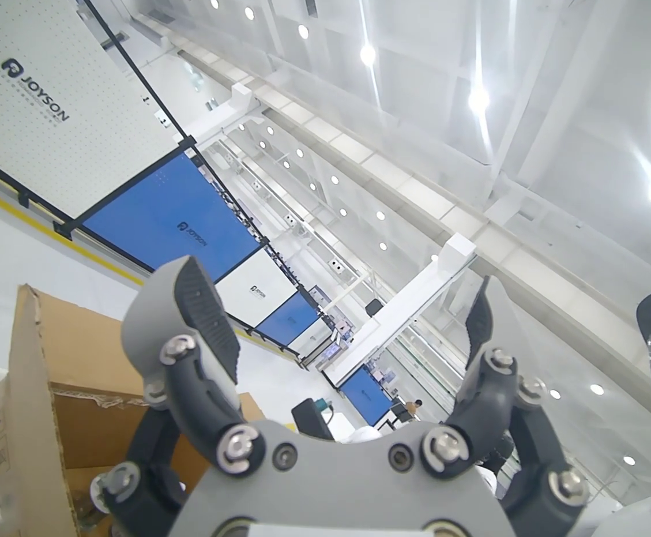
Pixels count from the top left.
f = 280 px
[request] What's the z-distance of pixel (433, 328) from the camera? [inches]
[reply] About 311.7 in from the camera.
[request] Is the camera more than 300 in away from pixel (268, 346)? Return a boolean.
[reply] false
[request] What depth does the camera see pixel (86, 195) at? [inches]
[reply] Roughly 80.2 in.
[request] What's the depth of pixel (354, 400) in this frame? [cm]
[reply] Depth: 651.7 cm.
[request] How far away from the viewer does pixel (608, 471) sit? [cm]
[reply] That's 528.1 cm.
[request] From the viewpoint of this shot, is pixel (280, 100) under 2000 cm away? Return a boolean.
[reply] true
